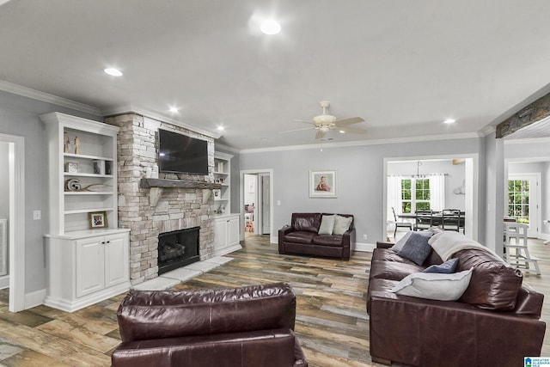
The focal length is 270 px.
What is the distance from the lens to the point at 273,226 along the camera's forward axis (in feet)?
24.2

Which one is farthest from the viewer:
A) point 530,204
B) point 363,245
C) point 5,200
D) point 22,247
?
point 530,204

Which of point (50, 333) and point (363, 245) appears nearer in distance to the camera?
point (50, 333)

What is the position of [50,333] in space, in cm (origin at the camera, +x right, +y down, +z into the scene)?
(-226, 151, 270)

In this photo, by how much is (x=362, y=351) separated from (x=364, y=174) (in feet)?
14.9

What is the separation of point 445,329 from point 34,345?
3.58 meters

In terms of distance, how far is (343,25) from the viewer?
194cm

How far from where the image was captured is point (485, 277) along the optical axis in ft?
6.71

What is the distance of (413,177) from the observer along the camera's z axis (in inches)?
380

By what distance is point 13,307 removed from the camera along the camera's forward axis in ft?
10.4

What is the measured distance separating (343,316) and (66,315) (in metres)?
3.18

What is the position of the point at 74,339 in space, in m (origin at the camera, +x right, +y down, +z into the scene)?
(-1.94, 1.51, 2.59)

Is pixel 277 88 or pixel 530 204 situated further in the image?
pixel 530 204

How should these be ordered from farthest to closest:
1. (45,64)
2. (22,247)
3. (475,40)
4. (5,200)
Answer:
(5,200) → (22,247) → (45,64) → (475,40)

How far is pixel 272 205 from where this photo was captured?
7402 mm

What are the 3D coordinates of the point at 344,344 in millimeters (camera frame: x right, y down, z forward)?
(646, 1502, 2504)

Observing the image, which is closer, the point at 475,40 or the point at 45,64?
the point at 475,40

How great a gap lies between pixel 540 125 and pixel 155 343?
6594 millimetres

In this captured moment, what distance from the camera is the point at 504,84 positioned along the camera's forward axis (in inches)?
119

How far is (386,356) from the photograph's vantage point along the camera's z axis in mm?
2189

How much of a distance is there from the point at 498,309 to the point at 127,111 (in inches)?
183

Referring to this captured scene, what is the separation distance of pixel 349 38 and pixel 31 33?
8.06 feet

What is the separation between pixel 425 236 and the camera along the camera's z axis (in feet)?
12.9
